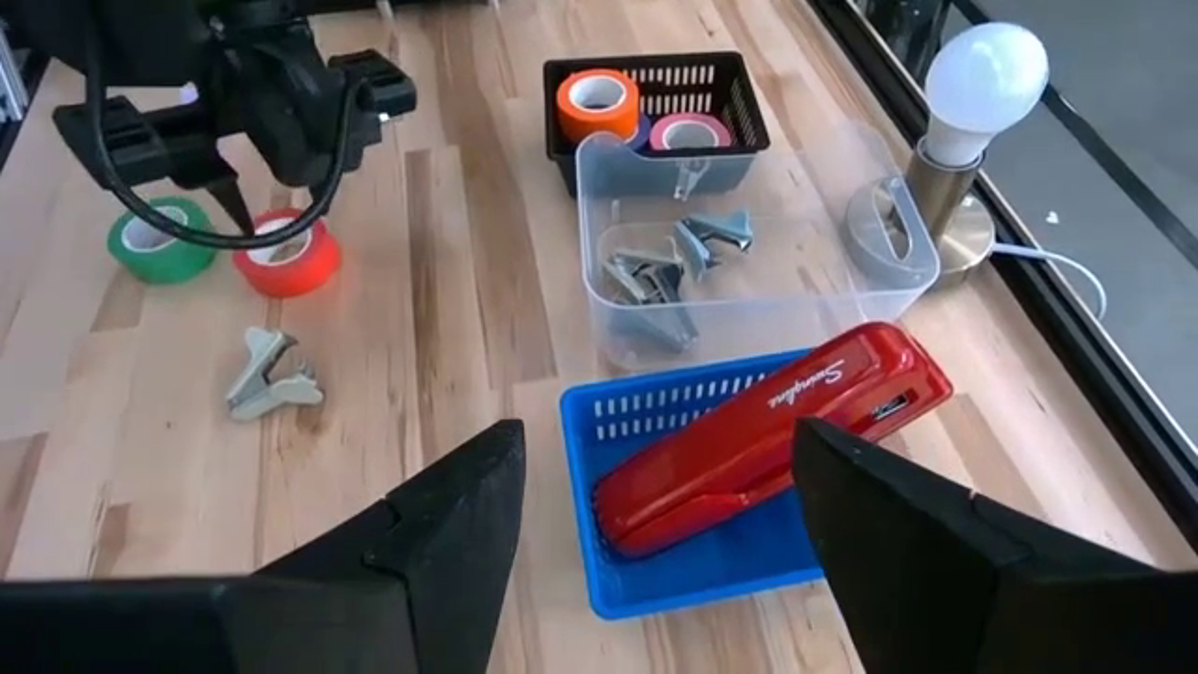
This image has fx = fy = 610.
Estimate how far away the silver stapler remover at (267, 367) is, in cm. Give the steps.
Actual size ≈ 5.0 cm
Endpoints: (258, 328), (277, 406)
Size in the image = sqrt((277 - 258)^2 + (406 - 328)^2) = 80 px
Depth = focal length * actual size / size in the image = 610 * 5.0 / 80 = 38.1 cm
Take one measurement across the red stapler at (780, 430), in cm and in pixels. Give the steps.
Actual size ≈ 16.5 cm
Endpoints: (601, 530), (924, 351)
Size in the image = sqrt((924 - 601)^2 + (530 - 351)^2) = 369 px
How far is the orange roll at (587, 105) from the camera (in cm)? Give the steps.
Actual size ≈ 6.0 cm
Endpoints: (558, 108), (639, 102)
Size in the image = sqrt((639 - 558)^2 + (108 - 102)^2) = 81 px
Depth = focal length * actual size / size in the image = 610 * 6.0 / 81 = 45.2 cm
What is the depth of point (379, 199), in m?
0.47
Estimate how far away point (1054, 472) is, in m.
0.35
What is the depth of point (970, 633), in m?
0.06
